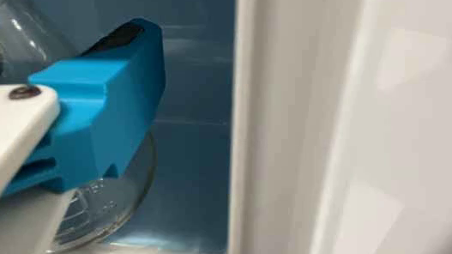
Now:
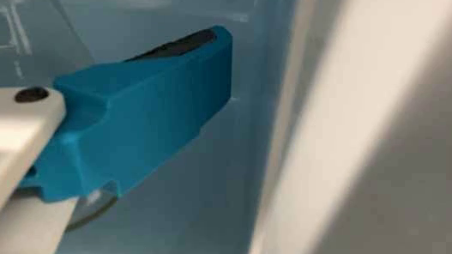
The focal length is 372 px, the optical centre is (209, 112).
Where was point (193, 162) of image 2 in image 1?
[190, 172]
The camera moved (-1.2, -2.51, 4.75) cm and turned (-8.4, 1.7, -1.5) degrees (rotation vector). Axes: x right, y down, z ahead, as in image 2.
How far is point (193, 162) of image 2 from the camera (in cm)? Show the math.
Same point in image 1: (190, 172)
Lens distortion: small
Corrected for the turn = (190, 172) rotated by (8.4, -1.7, 1.5) degrees = (178, 116)
Shift in y = 116 − 162 = -46 px
Pixels from centre = 116 − 112 = 4 px
Depth = (focal length × move down − pixels from centre × move ahead) / shift = (372 × (-2.51) − 4 × 4.75) / (-46) = (-933.72 − 19) / (-46) = -952.72 / (-46) = 20.7 cm
